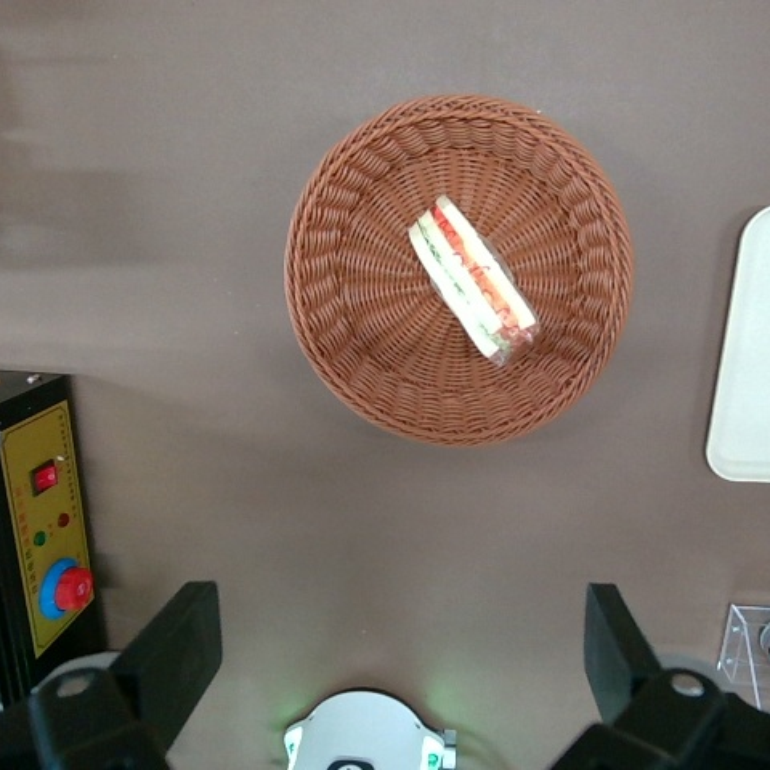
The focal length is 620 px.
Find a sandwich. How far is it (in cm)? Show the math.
Pixel: (472, 283)
Endpoints: (443, 300), (498, 261)
Size in the image = sqrt((498 - 443)^2 + (300 - 261)^2) = 67 px
Real size: about 5.2 cm
Depth = focal length * real size / size in the image = 620 * 5.2 / 67 = 48.1 cm
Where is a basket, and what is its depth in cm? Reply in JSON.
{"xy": [353, 321], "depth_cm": 58.0}
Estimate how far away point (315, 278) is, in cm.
54.5
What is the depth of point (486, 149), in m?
0.528
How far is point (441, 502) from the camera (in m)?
0.645
